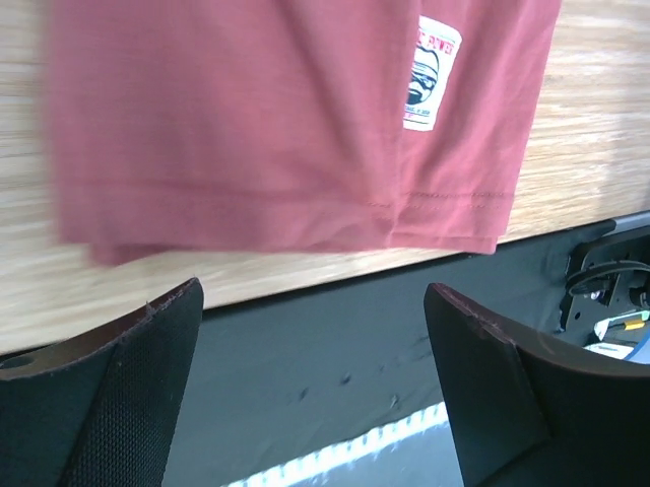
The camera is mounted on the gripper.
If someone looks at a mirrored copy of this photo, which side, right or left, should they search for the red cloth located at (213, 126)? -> right
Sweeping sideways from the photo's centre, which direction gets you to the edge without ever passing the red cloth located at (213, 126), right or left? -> right
